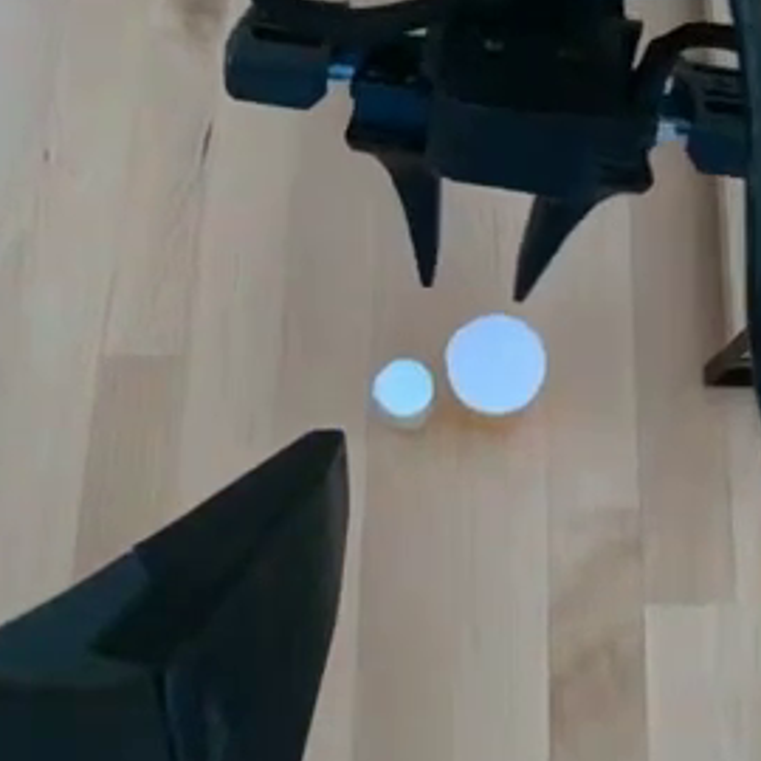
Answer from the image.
Can I get the width of the white cap at (491, 353)?
(A) 7.2 centimeters (B) 4.5 centimeters
(B)
How far away from the viewer does the white cap at (491, 353) sit?
(A) 4.7 centimeters (B) 41.3 centimeters (C) 20.1 centimeters (D) 9.8 centimeters
(B)
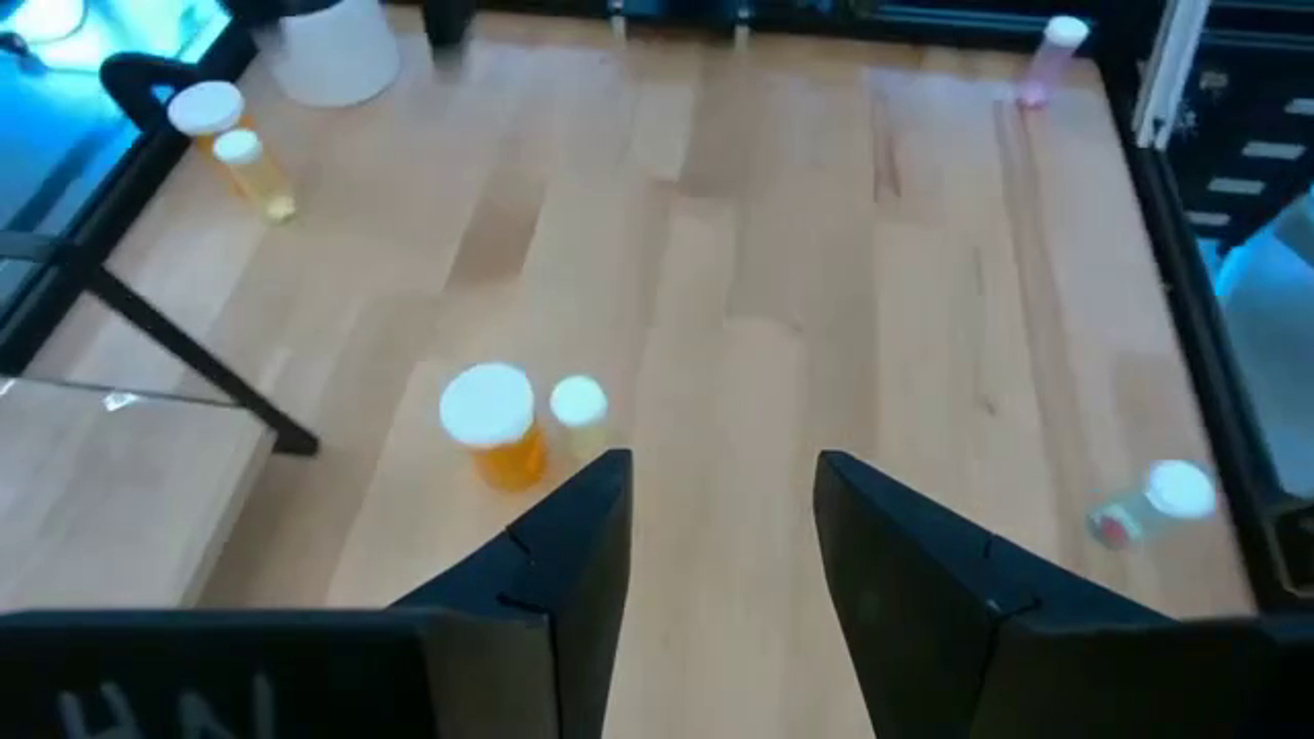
Can I get the width of the small cap at (1179, 485)?
(A) 2.9 centimeters (B) 1.7 centimeters (C) 5.0 centimeters
(A)
How far away from the viewer does the smaller bottle at (239, 150) sit?
(A) 42.0 centimeters (B) 19.9 centimeters
(A)
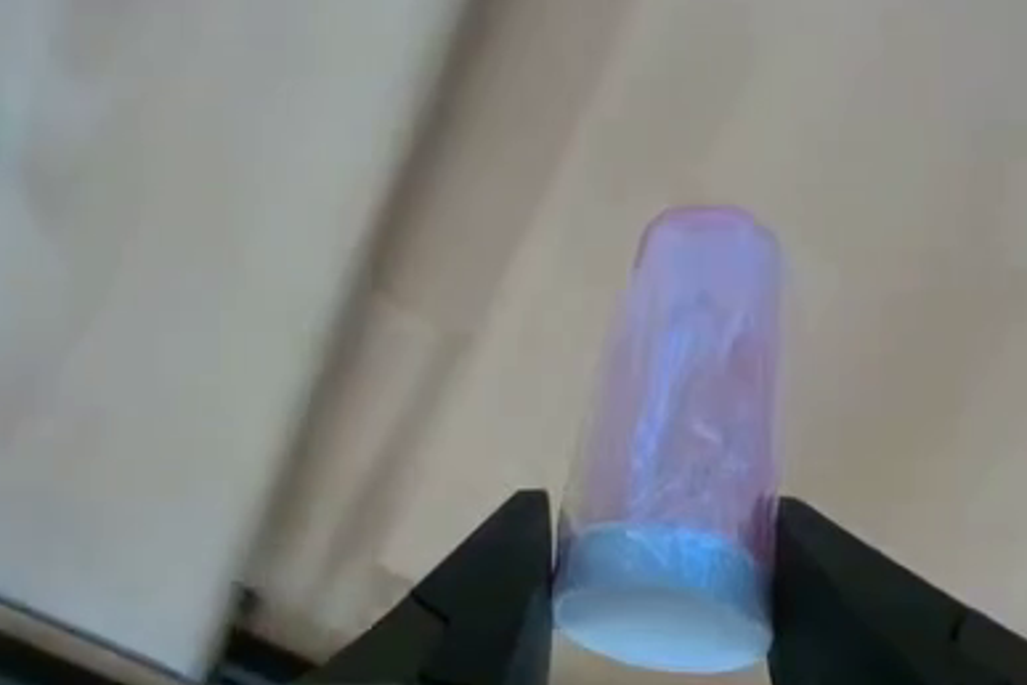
Can I get the width of the pink bottle at (664, 574), in cm?
2.3 centimeters
How far away from the viewer does the pink bottle at (664, 574) sit?
(A) 17.7 centimeters (B) 35.4 centimeters (C) 70.9 centimeters (D) 8.8 centimeters
(D)
